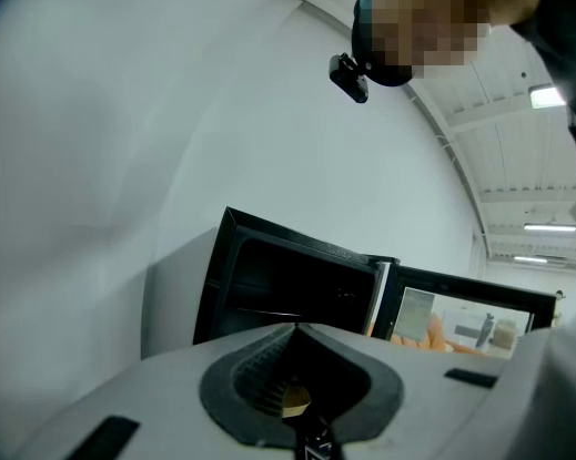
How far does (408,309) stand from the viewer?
0.956 feet

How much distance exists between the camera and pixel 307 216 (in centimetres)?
66.3

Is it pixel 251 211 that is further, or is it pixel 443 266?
pixel 443 266

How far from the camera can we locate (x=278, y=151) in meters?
0.61

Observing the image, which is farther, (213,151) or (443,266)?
(443,266)

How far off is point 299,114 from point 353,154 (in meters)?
0.34

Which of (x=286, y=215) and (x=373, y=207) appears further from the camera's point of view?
(x=373, y=207)

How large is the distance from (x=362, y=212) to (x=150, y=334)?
3.302 feet

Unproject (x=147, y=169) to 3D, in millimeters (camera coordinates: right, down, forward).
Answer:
(-413, -184, 397)

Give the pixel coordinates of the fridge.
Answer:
[279, 276]

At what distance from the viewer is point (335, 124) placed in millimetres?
759

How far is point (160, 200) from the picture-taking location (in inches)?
16.51

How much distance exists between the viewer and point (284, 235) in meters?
0.26

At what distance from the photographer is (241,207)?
1.787ft

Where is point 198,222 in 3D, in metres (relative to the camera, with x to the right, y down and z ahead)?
(-0.276, -0.026, 0.482)

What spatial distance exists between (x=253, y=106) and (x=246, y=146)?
0.615 feet

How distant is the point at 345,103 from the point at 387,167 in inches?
18.32

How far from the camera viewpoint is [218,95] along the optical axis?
508mm
